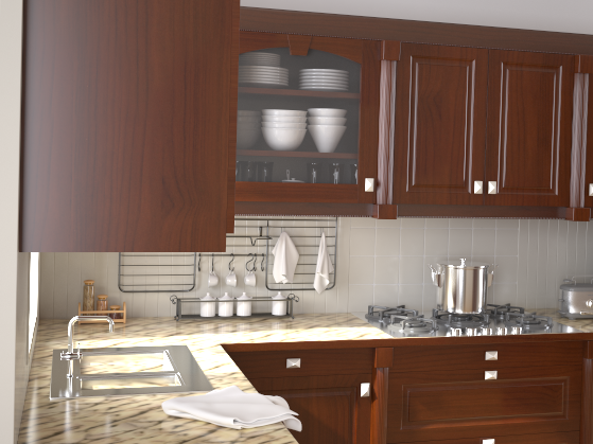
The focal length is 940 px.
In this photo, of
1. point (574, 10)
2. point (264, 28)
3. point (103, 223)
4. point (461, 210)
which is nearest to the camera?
point (103, 223)

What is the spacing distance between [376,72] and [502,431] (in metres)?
1.50

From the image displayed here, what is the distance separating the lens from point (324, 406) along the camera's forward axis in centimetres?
351

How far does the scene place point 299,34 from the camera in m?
3.53

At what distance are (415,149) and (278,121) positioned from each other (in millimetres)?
557

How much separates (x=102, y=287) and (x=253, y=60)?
113 cm

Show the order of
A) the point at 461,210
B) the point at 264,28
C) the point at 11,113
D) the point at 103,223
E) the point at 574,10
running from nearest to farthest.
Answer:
the point at 11,113 < the point at 103,223 < the point at 264,28 < the point at 461,210 < the point at 574,10

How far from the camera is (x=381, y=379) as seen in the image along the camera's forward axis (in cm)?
352

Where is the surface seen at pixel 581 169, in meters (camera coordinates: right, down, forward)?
(1.18, -0.22, 3.79)

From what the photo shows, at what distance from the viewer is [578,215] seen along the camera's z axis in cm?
378

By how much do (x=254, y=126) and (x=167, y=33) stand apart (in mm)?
1435

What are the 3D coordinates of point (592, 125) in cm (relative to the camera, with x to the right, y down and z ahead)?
(123, -40, 382)

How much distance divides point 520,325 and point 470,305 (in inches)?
8.6

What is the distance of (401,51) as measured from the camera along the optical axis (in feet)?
11.8

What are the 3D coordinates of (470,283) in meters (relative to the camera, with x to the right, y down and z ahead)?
(0.71, 0.25, 3.82)

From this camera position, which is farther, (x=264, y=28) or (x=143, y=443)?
(x=264, y=28)

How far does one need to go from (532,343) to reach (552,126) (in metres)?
0.89

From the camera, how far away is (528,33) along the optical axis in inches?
147

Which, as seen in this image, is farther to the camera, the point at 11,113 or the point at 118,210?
the point at 118,210

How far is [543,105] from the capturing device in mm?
3763

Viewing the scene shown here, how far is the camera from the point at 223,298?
152 inches

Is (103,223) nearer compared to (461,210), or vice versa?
(103,223)

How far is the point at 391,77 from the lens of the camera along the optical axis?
3580 millimetres
